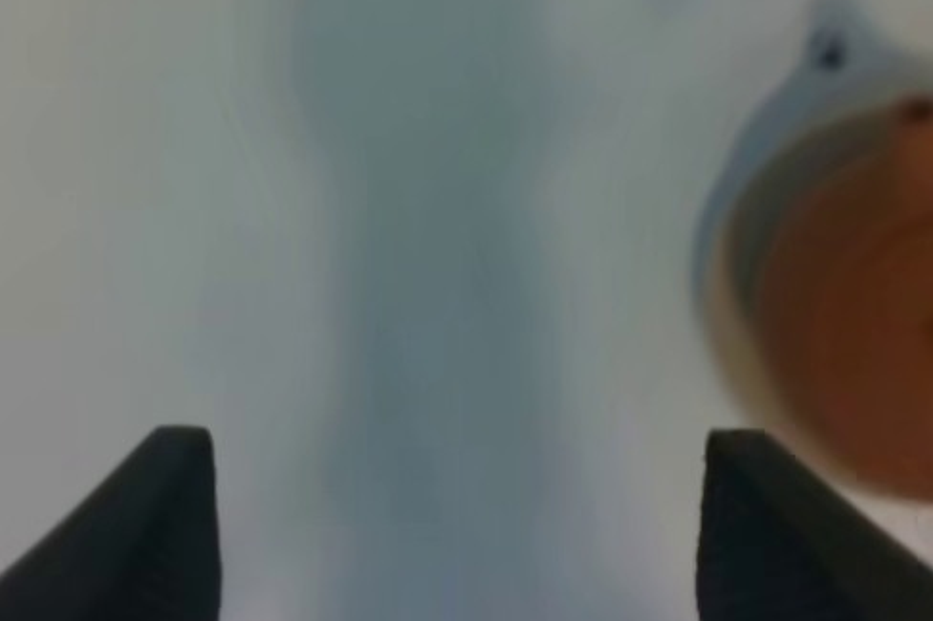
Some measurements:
1. Along the gripper's axis, how far is the teapot @ x=907, y=333 ahead of the jaws?
114 mm
